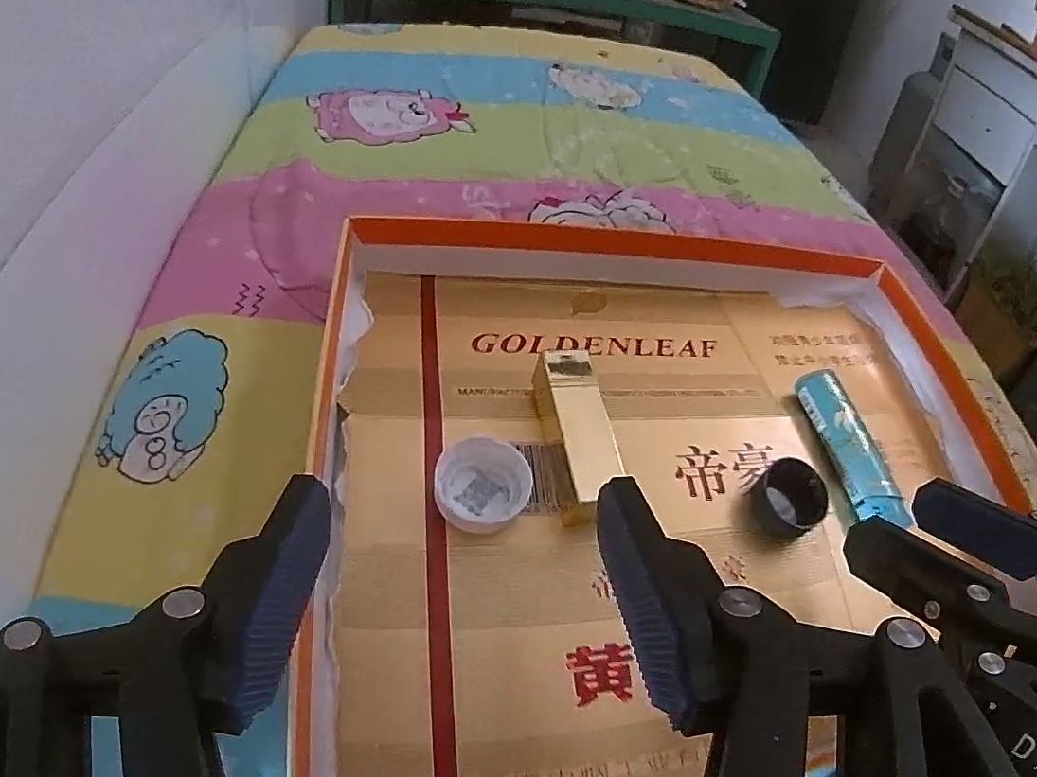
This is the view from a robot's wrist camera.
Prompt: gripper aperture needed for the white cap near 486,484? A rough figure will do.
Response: About 3 cm, judging by the image.

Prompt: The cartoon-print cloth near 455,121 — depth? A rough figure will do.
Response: Depth: 40 cm.

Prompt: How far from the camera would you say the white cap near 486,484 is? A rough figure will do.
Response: Maybe 18 cm.

